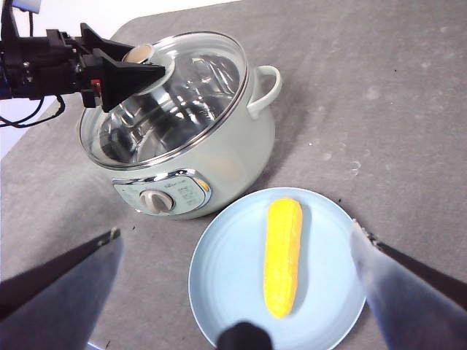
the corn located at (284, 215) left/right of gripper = right
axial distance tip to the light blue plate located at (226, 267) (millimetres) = 211
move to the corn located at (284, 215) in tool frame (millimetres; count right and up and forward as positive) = (52, -105, 213)
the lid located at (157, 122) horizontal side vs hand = left
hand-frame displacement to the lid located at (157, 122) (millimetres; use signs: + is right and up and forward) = (-125, -37, 390)
